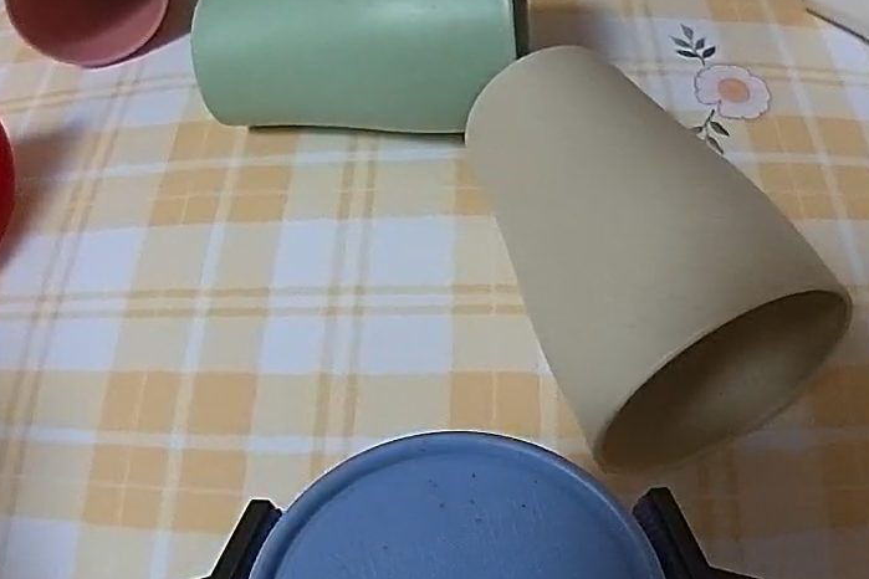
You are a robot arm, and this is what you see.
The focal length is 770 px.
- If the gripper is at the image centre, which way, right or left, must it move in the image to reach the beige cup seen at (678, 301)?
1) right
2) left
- 1)
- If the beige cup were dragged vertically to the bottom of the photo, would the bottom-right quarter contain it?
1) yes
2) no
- 1)
